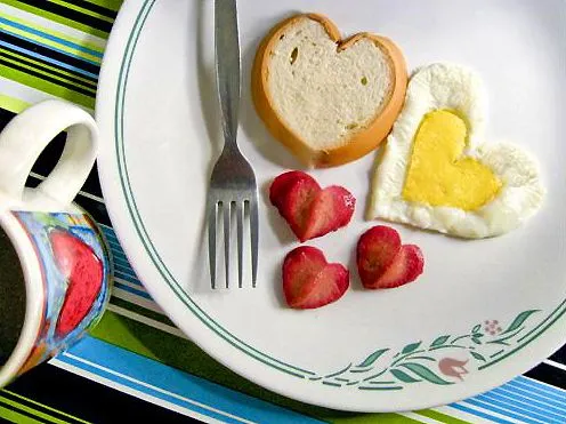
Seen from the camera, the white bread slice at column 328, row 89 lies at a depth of 59.6 centimetres.
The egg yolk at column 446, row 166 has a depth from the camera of 59.3 centimetres.
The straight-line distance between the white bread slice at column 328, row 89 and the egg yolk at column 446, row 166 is 6.4 centimetres.
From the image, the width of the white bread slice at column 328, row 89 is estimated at 6.9 centimetres.
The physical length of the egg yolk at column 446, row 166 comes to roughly 4.6 centimetres.
